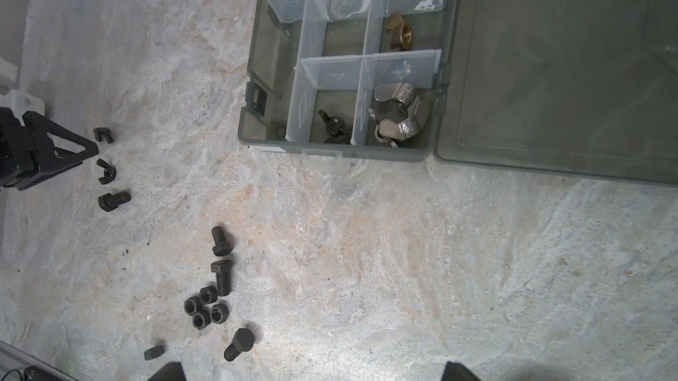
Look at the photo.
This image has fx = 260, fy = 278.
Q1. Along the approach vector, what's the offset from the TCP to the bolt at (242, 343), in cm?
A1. Looks like 16.3cm.

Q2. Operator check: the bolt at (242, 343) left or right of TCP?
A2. That's left.

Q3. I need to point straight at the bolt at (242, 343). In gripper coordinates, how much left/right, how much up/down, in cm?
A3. Go 8.0cm left and 17.2cm down.

